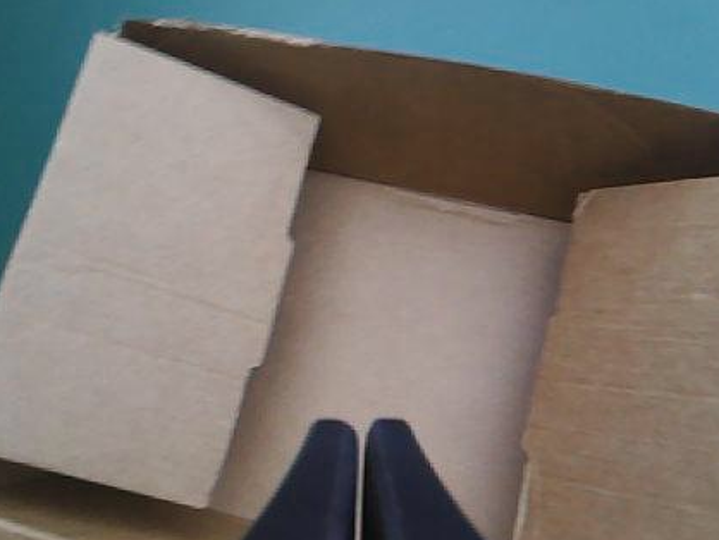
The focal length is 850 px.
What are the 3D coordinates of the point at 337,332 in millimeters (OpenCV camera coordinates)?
(-11, 31, 415)

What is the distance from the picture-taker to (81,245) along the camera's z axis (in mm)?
312

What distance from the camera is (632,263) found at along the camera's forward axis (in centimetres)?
33.7

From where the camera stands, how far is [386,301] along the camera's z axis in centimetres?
41.8

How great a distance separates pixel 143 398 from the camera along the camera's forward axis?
1.011ft

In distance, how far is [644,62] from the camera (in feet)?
1.45

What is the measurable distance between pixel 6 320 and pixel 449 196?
0.22 meters

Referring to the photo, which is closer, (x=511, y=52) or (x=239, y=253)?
(x=239, y=253)

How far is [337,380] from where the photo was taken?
0.41 m

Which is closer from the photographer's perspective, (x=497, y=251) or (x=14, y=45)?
(x=497, y=251)

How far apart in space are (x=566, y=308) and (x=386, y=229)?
112 millimetres

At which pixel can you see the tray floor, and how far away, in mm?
(401, 313), 415 mm

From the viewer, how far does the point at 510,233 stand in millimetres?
423

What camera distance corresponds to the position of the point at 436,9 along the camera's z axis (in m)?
0.47

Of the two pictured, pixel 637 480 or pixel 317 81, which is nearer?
pixel 637 480

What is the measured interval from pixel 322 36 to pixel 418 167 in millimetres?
113

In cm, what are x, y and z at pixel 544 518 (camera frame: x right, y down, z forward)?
(6.9, 9.3, 32.2)

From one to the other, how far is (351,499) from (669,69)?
1.312 feet
